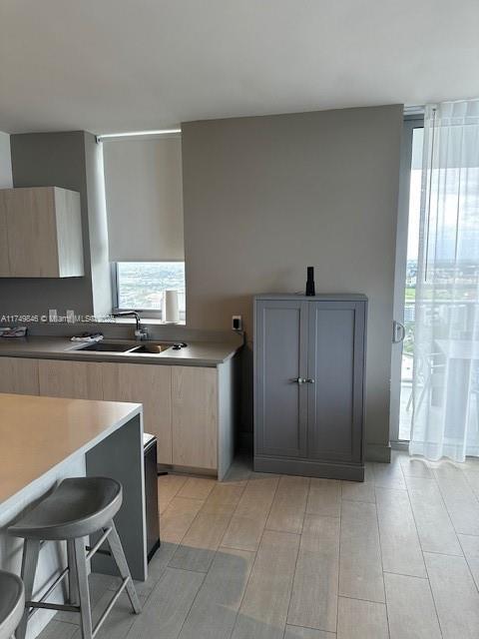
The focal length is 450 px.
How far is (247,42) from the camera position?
7.49 ft

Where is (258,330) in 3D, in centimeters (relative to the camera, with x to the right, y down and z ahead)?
(14, 8, 320)

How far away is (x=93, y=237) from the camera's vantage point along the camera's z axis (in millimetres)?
3984

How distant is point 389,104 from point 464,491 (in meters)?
2.77

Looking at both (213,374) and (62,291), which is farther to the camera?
(62,291)

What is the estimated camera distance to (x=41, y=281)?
13.3 ft

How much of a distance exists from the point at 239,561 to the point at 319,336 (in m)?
1.49

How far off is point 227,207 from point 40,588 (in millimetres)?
2768

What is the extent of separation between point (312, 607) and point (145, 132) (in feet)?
11.8

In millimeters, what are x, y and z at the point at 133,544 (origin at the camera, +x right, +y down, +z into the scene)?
(-516, 1093, 2178)

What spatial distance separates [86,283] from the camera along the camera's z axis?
399cm

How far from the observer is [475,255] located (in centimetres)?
325

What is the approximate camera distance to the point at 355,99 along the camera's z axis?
3.12m

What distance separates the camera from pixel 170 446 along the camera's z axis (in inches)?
129

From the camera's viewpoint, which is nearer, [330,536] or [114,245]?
[330,536]

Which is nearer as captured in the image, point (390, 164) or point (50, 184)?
point (390, 164)

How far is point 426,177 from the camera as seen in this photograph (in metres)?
3.31

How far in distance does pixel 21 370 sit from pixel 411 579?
9.65ft

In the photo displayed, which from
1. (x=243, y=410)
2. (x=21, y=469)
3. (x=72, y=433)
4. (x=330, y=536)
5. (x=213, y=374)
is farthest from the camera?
(x=243, y=410)

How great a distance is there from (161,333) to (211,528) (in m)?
1.73

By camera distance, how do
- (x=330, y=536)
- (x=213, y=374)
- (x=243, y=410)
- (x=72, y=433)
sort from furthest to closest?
1. (x=243, y=410)
2. (x=213, y=374)
3. (x=330, y=536)
4. (x=72, y=433)

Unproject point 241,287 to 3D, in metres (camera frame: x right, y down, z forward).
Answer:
(0.02, -0.26, 3.66)

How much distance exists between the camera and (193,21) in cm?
208
